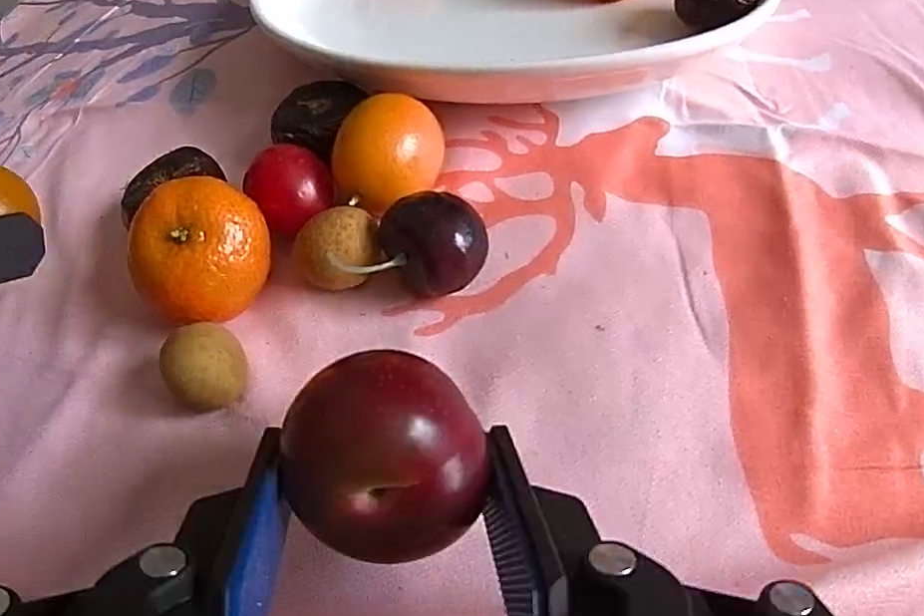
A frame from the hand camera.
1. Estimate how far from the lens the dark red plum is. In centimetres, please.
Approximately 10.0cm
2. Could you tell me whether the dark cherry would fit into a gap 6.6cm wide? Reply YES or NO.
YES
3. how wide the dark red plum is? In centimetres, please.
Approximately 3.7cm
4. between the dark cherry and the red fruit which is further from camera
The red fruit
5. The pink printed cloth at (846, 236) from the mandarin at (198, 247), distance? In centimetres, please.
Approximately 19.7cm
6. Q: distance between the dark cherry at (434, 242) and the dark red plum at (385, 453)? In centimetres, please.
Approximately 7.4cm
